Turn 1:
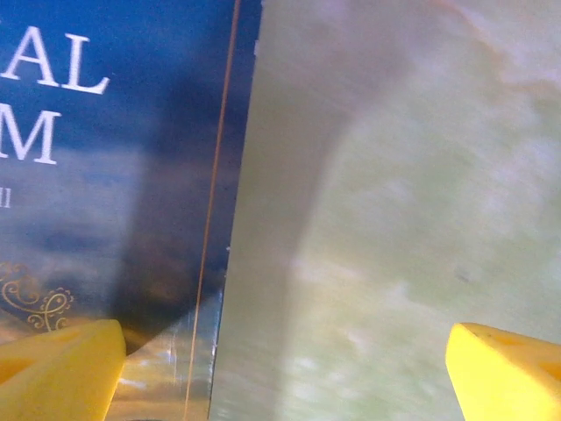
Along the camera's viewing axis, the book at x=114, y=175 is 9.0 cm out.
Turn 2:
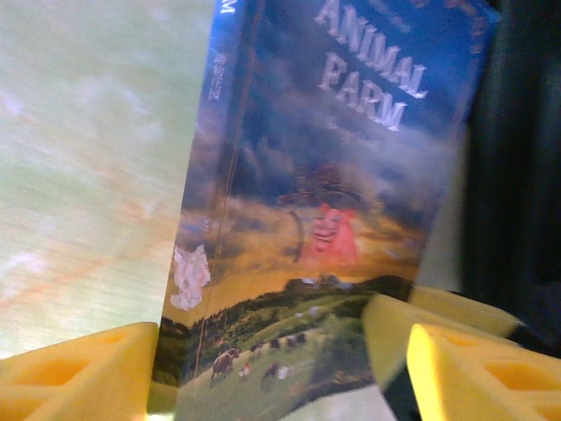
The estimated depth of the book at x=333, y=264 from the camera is 14.2 cm.
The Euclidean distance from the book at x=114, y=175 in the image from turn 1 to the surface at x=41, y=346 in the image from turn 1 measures 4.3 cm.
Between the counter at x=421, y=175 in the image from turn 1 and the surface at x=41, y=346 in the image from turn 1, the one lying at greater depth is the counter at x=421, y=175 in the image from turn 1.
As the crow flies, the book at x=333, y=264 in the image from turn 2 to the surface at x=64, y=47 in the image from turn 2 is 11.5 cm.
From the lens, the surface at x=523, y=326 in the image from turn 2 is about 16.5 cm away.
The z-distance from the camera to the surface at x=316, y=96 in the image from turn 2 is 12.3 cm.
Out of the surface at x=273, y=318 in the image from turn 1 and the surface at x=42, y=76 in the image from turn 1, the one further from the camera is the surface at x=273, y=318 in the image from turn 1.
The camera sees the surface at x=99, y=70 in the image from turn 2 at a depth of 9.7 cm.
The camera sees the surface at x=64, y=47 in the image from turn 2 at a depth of 9.2 cm.
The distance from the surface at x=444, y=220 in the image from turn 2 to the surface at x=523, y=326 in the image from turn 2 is 7.5 cm.
